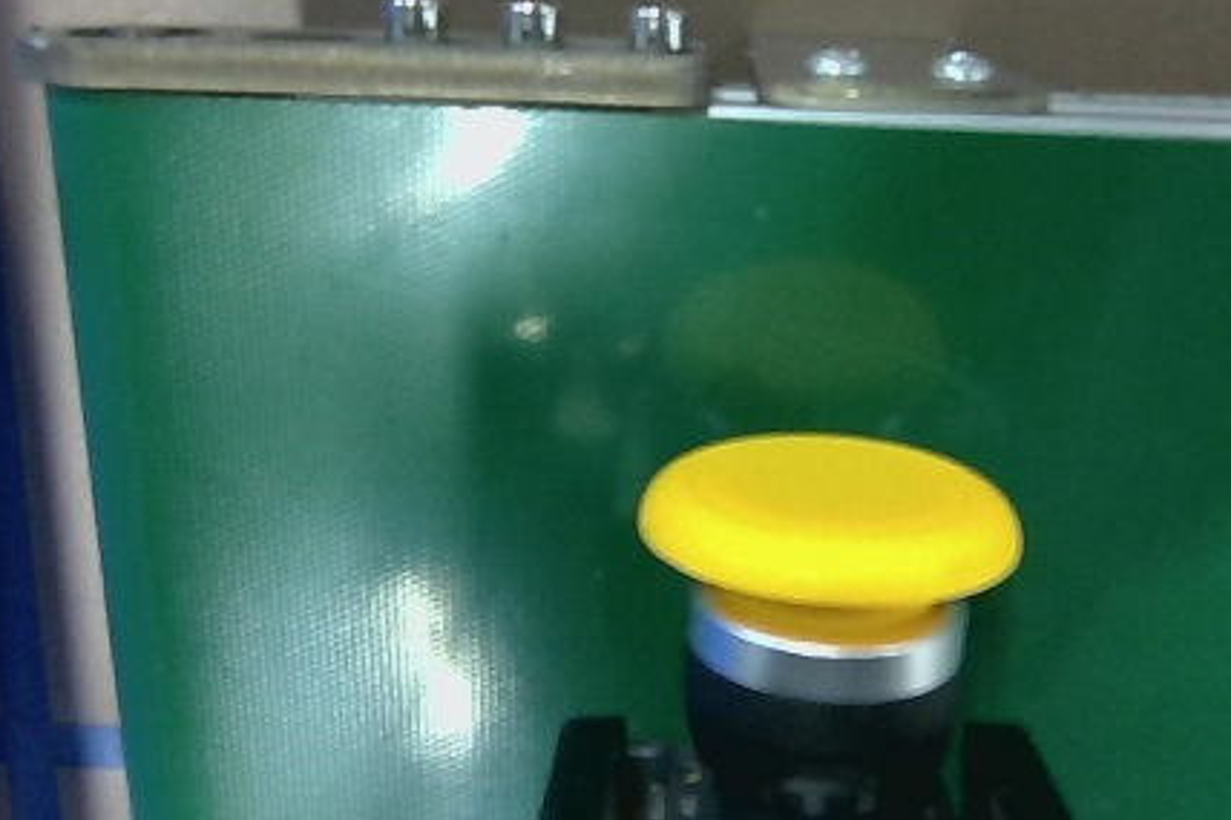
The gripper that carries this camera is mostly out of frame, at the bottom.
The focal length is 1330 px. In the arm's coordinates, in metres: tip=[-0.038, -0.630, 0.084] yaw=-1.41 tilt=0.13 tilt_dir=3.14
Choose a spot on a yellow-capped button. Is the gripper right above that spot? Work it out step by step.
Yellow-capped button: pixel (829, 519)
Spot straight below the gripper: (812, 797)
Offset right in the image: about 0.002 m
Offset up in the image: about 0.041 m
Image right, in the arm's axes = (cos(yaw), sin(yaw)) = (cos(-1.41), sin(-1.41)) = (0.160, -0.987)
Image up, in the arm's axes = (-sin(yaw), cos(yaw)) = (0.987, 0.160)
Move = offset right * image right + offset up * image up = 0.002 * (0.160, -0.987) + 0.041 * (0.987, 0.160) = (0.041, 0.005) m
Goal = tip + move = (-0.038, -0.630) + (0.041, 0.005) = (0.003, -0.625) m
Distance to move = sqrt(0.041^2 + 0.005^2) = 0.041 m
Lined up (within 0.02 m)? 0.041 >= 0.02, so no
